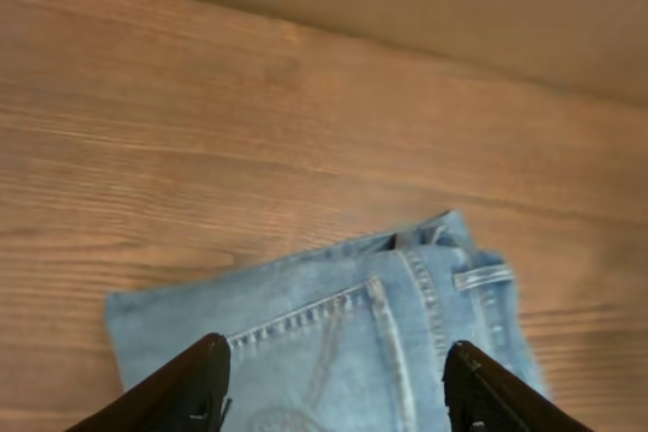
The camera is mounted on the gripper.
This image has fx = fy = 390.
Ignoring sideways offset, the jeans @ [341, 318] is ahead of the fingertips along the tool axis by 13.4 cm.
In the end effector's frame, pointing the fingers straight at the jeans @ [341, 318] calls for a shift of 0.1 cm to the right and 10.3 cm down.
